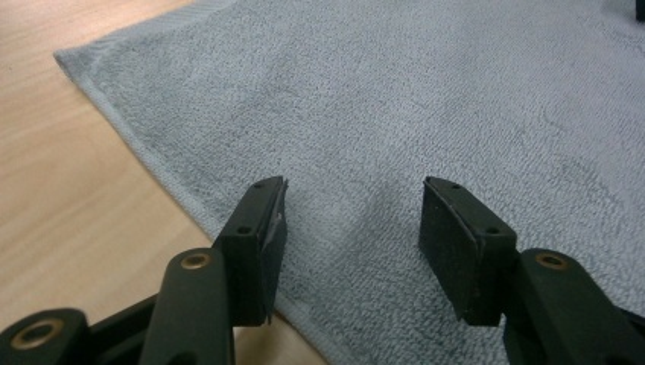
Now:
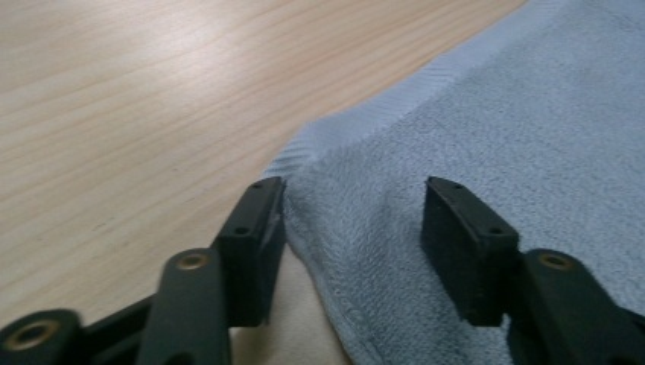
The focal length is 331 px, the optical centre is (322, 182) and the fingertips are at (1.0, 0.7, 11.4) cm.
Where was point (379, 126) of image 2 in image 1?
[196, 19]
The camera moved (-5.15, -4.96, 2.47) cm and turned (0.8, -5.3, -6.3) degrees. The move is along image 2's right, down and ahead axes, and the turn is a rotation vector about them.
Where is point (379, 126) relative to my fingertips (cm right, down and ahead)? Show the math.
In image 1: (196, 19)
Lens distortion: small
Without the rotation = (196, 19) rotated by (-0.8, 5.3, 6.3) degrees = (248, 18)
Shift in x = 248 - 379 = -131 px
Pixels from centre = 248 - 322 = -74 px
Depth = (focal length * move right - pixels from centre * move ahead) / shift = (331 * (-5.15) - (-74) * 2.47) / (-131) = (-1704.65 - (-182.78)) / (-131) = -1521.87 / (-131) = 11.6 cm
Right of the camera = (x - centre x) * depth / focal length = (379 - 322) * 11.6 / 331 = 2.0 cm
Down from the camera = (y - centre y) * depth / focal length = (126 - 182) * 11.6 / 331 = -2.0 cm
From the fingertips = (right, down, depth) - fingertips = (2.0, -2.0, 11.6) - (1.0, 0.7, 11.4) = (1.0, -2.7, 0.2) cm
Between the fingers? no
